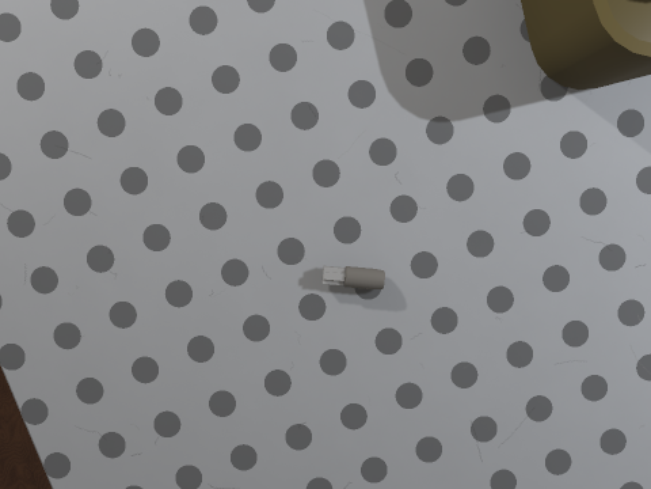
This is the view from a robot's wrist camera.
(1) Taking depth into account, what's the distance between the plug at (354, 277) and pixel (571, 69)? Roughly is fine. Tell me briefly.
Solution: Roughly 192 mm.
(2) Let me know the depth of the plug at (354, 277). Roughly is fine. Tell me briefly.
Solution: Approximately 385 mm.
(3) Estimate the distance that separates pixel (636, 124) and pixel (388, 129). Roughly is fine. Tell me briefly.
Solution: That's roughly 172 mm.
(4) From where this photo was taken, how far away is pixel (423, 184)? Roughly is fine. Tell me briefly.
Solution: Its depth is about 398 mm.
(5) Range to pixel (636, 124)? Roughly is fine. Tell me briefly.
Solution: It's about 400 mm away.
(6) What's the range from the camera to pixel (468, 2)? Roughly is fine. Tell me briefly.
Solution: Close to 391 mm.
